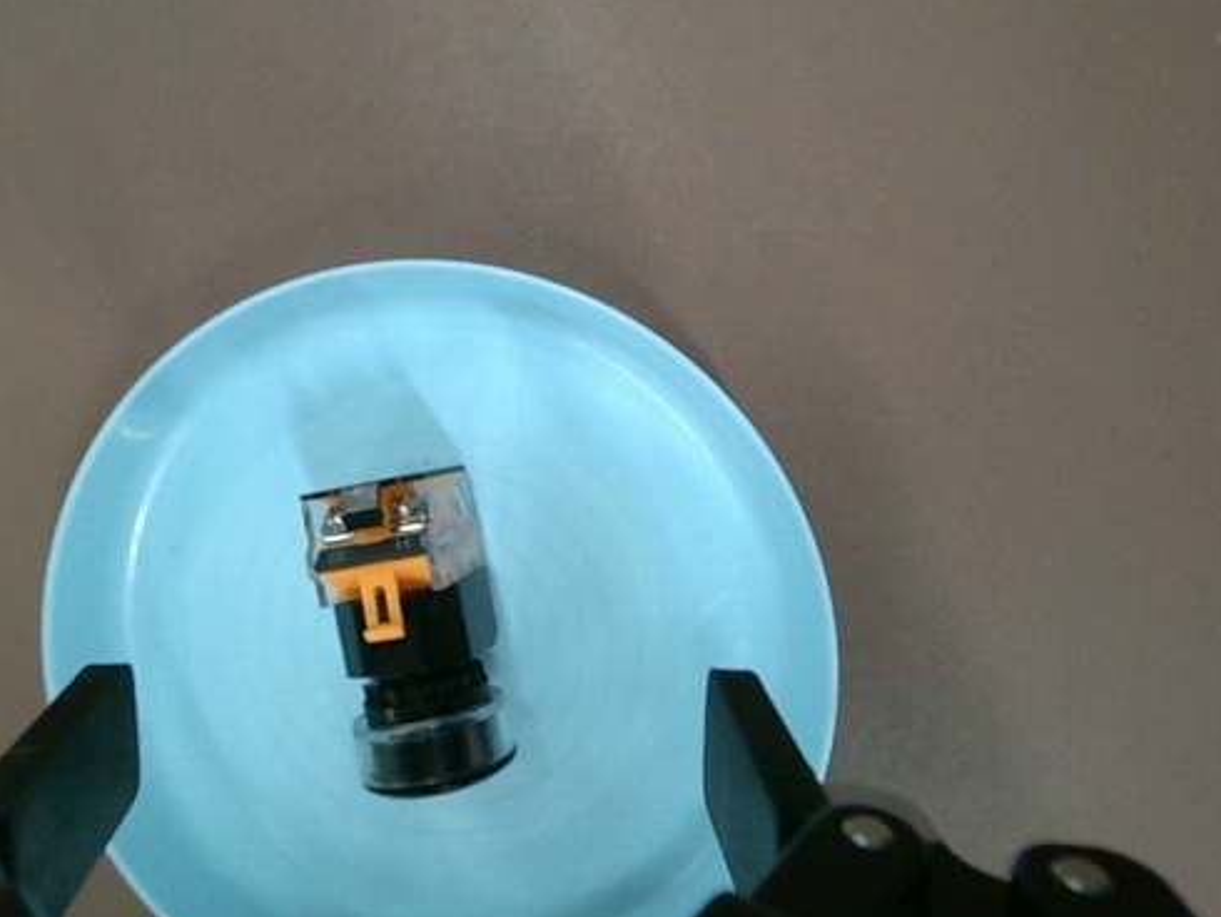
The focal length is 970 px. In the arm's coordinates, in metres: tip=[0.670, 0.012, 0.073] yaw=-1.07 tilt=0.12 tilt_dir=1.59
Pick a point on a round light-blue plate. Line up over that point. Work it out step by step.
Round light-blue plate: pixel (178, 499)
Where the gripper would land: (453, 645)
Gap right in the image ~ -0.073 m
Gap up in the image ~ 0.025 m
Image right, in the arm's axes = (cos(yaw), sin(yaw)) = (cos(-1.07), sin(-1.07)) = (0.480, -0.877)
Image up, in the arm's axes = (-sin(yaw), cos(yaw)) = (0.877, 0.480)
Move = gap right * image right + gap up * image up = -0.073 * (0.480, -0.877) + 0.025 * (0.877, 0.480) = (-0.013, 0.076) m
New position = tip + move = (0.670, 0.012) + (-0.013, 0.076) = (0.657, 0.088) m
Length of the move = sqrt((-0.013)**2 + 0.076**2) = 0.077 m
Lined up already (within 0.02 m)? 0.077 >= 0.02, so no
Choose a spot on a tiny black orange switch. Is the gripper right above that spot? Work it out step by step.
Tiny black orange switch: pixel (402, 626)
Where the gripper would land: (453, 645)
Gap right in the image ~ -0.010 m
Gap up in the image ~ 0.005 m
Image right, in the arm's axes = (cos(yaw), sin(yaw)) = (cos(-1.07), sin(-1.07)) = (0.480, -0.877)
Image up, in the arm's axes = (-sin(yaw), cos(yaw)) = (0.877, 0.480)
Move = gap right * image right + gap up * image up = -0.010 * (0.480, -0.877) + 0.005 * (0.877, 0.480) = (0.000, 0.011) m
New position = tip + move = (0.670, 0.012) + (0.000, 0.011) = (0.670, 0.023) m
Length of the move = sqrt(0.000**2 + 0.011**2) = 0.011 m
Lined up (within 0.02 m)? 0.011 < 0.02, so yes
